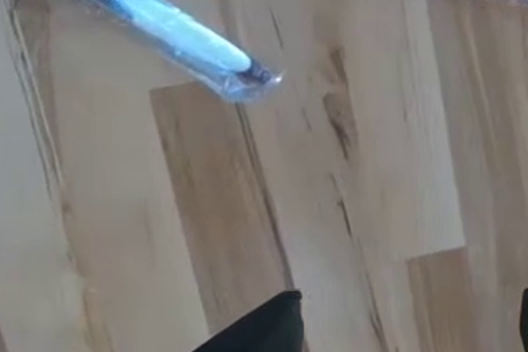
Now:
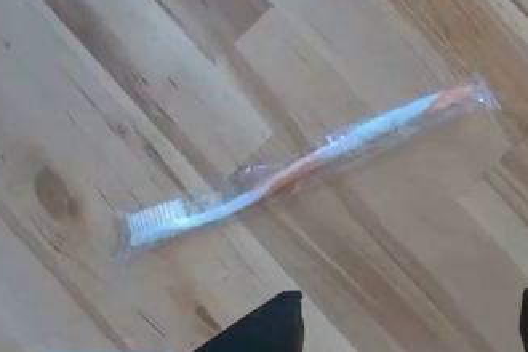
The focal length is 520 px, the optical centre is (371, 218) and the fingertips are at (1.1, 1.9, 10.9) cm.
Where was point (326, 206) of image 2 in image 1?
[507, 32]
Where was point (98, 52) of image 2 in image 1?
out of view
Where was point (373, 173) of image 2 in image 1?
out of view
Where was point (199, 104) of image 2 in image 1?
out of view
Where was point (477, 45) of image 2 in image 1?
out of view
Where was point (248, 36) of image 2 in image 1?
out of view
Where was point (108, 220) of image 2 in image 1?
out of view
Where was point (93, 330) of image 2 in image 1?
out of view
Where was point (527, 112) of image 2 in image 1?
out of view
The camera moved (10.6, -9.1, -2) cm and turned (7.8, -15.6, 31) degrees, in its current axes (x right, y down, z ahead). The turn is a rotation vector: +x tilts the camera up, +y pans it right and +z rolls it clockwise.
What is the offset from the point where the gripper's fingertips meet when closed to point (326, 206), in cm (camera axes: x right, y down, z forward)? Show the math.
In image 1: (507, 32)
Lens distortion: small
Without the rotation = (507, 32) rotated by (-7.8, 15.6, -31) degrees = (549, 11)
Shift in x = 549 - 326 = 223 px
Pixels from centre = 549 - 371 = 178 px
Depth = (focal length * move right - pixels from centre * move ahead) / shift = (520 * 10.6 - 178 * (-2)) / 223 = (5512 - (-356)) / 223 = 5868 / 223 = 26.3 cm
Right of the camera = (x - centre x) * depth / focal length = (326 - 371) * 26.3 / 520 = -2.3 cm
Down from the camera = (y - centre y) * depth / focal length = (206 - 218) * 26.3 / 520 = -0.6 cm
Offset = (right, down, depth) - fingertips = (-2.3, -0.6, 26.3) - (1.1, 1.9, 10.9) = (-3.4, -2.5, 15.4) cm
Is that point where the fingertips would close? no
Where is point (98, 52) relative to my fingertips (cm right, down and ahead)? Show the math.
In image 1: out of view, so can't triangulate
Depth by eye ~ 27.5 cm
Right of the camera ~ -14.6 cm
Down from the camera ~ -8.9 cm
Offset = (right, down, depth) - fingertips = (-14.6, -8.9, 27.5) - (1.1, 1.9, 10.9) = (-15.7, -10.8, 16.6) cm
Is that point where the fingertips would close? no
